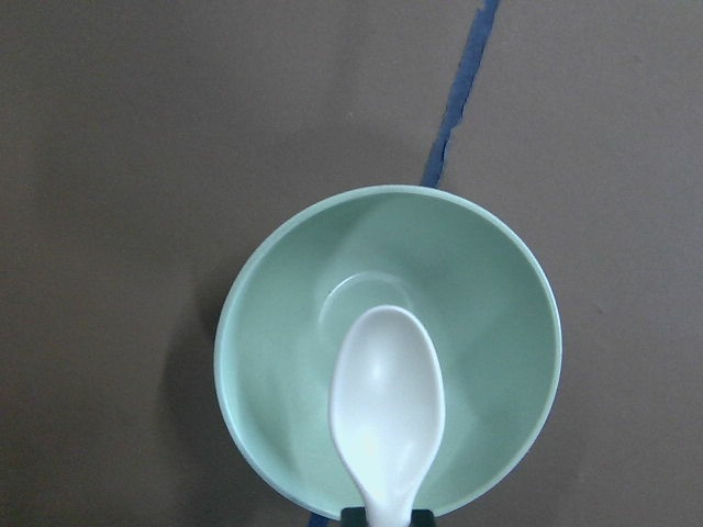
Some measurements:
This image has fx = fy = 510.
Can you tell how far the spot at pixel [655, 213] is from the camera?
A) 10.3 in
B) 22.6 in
A
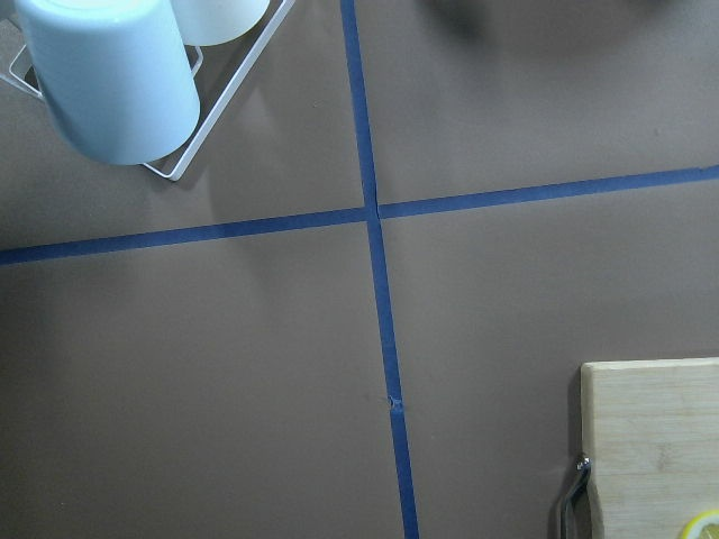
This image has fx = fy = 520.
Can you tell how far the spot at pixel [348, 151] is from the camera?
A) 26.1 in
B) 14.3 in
B
